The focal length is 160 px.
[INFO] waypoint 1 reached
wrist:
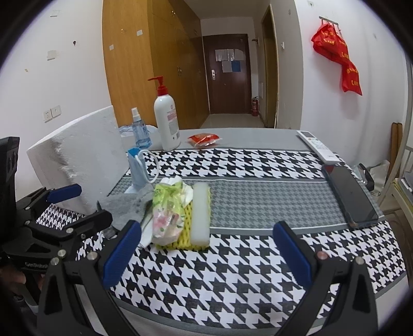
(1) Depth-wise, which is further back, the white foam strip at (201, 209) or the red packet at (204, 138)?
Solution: The red packet.
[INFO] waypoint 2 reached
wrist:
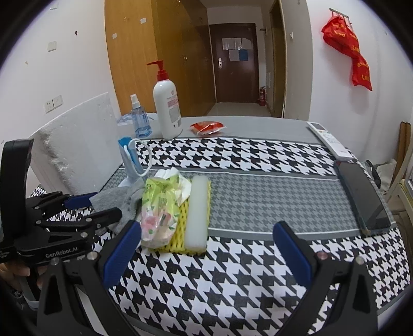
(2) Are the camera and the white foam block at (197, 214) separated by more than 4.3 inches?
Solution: Yes.
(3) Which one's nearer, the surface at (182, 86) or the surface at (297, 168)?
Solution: The surface at (297, 168).
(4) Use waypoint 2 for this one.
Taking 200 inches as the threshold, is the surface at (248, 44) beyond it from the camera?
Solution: No.
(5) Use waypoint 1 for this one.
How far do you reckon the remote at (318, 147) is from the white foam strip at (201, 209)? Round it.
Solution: Around 13 inches.
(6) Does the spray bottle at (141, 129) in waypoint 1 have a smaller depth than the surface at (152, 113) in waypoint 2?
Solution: Yes.
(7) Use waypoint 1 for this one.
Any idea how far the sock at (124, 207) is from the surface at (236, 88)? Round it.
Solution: Around 150 inches.
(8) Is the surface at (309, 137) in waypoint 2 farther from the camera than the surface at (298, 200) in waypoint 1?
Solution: Yes.
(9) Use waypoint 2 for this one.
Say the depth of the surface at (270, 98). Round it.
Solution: Around 104 inches.
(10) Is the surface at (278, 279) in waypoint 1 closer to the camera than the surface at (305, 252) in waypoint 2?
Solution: No.
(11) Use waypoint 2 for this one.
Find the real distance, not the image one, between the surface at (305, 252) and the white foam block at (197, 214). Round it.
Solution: Around 5 inches.
